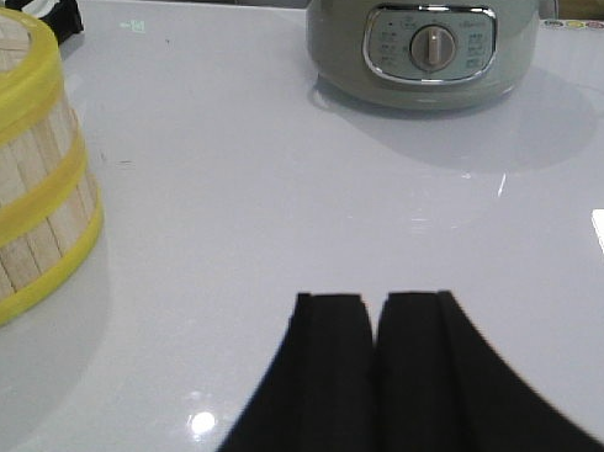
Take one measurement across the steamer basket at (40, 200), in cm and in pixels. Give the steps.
True size ≈ 18.8 cm
Edge pixels: (40, 21), (40, 299)
Apparent size = 299 - 21 = 278 px
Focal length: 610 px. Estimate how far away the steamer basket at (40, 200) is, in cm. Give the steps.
Distance from the camera = focal length × true size / apparent size = 610 × 18.8 / 278 = 41.3 cm
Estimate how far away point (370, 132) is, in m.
0.585
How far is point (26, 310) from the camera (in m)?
0.393
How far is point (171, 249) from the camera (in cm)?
44.2
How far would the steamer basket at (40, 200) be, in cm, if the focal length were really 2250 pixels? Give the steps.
Distance from the camera = focal length × true size / apparent size = 2250 × 18.8 / 278 = 152.2 cm
